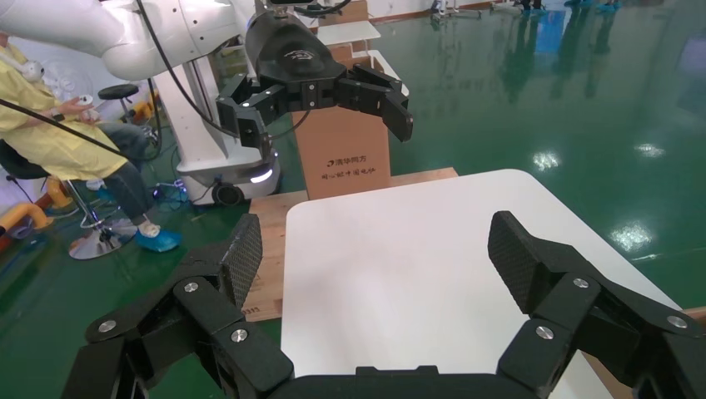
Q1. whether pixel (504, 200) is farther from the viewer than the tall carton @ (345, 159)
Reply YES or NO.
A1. NO

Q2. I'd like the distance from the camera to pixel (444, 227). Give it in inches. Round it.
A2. 30 inches

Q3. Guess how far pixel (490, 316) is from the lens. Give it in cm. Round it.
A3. 56 centimeters

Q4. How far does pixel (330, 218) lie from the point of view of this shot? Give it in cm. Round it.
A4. 81 centimeters

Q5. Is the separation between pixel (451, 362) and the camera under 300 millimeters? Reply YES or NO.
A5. NO

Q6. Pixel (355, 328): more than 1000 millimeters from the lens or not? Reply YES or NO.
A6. NO

